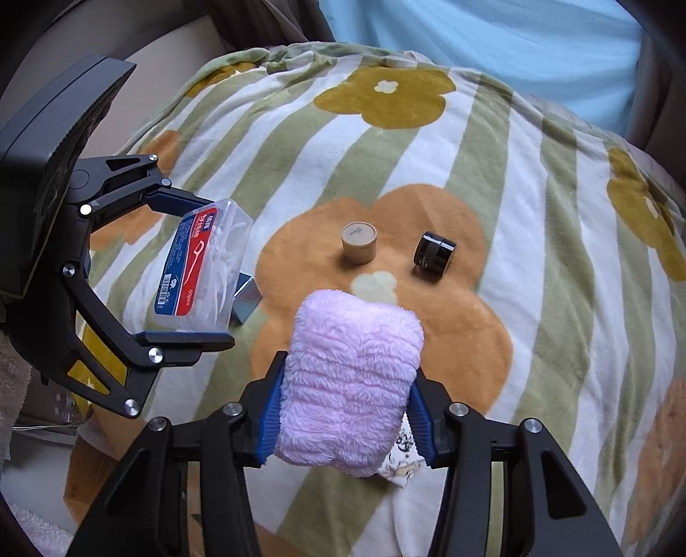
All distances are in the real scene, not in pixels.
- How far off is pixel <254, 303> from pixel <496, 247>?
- Looks like 264 mm.
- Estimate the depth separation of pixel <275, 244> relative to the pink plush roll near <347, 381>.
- The gap is 201 mm.
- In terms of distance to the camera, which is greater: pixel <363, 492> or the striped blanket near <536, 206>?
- That's the striped blanket near <536, 206>.
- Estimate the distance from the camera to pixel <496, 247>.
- That's 240 mm.
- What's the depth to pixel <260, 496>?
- About 191 mm from the camera.
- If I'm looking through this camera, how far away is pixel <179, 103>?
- 400 mm, roughly.
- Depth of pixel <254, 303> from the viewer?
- Approximately 267 mm.
